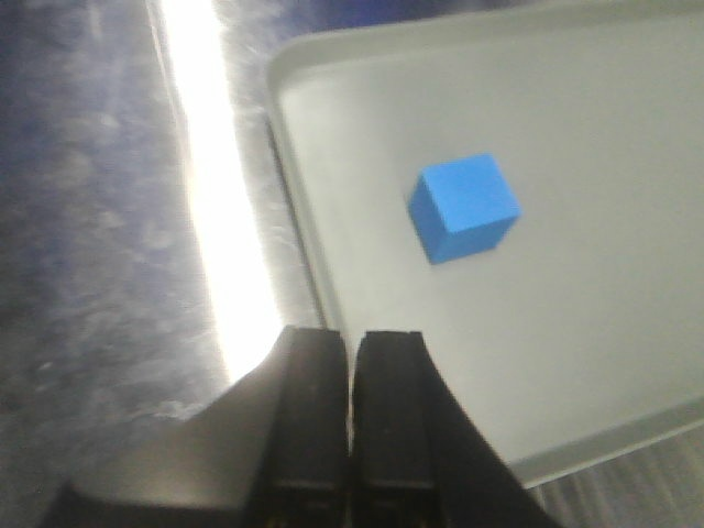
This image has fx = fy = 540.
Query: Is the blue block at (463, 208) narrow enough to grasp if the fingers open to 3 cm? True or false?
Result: False
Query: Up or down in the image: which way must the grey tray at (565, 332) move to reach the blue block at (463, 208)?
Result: Up
